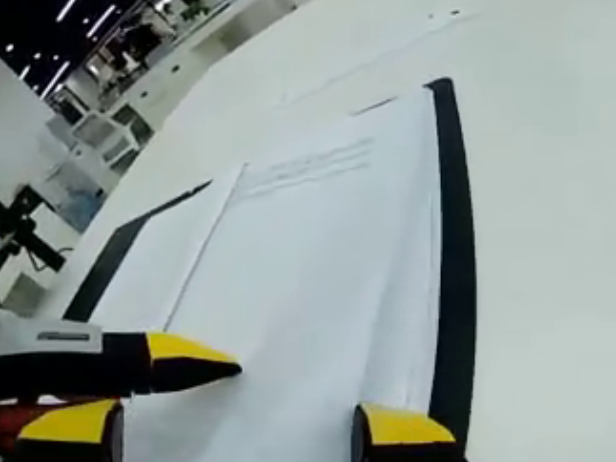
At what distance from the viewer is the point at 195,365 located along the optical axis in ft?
0.608

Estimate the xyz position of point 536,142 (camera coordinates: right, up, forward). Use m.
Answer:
(0.128, 0.047, 0.192)

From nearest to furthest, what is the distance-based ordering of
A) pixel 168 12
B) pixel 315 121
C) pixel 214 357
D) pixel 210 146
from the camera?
pixel 214 357
pixel 315 121
pixel 210 146
pixel 168 12

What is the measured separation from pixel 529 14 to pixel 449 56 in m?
0.090

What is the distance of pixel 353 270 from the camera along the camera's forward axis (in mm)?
200

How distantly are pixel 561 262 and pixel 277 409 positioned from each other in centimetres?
13.6

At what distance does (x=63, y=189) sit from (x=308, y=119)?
426.9 cm

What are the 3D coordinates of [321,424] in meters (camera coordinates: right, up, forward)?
(0.008, -0.075, 0.146)

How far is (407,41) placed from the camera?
14.96 inches

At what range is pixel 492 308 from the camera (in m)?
0.152

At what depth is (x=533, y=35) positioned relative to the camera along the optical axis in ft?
0.832

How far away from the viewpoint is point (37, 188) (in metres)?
3.572

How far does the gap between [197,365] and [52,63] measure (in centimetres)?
621.0

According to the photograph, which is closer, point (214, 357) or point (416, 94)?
point (214, 357)

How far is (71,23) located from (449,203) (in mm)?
6257

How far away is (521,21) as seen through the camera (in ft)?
0.900

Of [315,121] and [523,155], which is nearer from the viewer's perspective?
[523,155]

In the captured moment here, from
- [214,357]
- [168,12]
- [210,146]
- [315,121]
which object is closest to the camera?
[214,357]

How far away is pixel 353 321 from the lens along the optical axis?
0.176m

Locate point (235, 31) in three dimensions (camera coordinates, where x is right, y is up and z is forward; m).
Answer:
(-0.517, 1.591, 2.897)

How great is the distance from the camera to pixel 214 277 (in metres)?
0.273

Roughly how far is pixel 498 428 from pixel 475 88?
0.729ft

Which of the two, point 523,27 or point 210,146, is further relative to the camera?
point 210,146
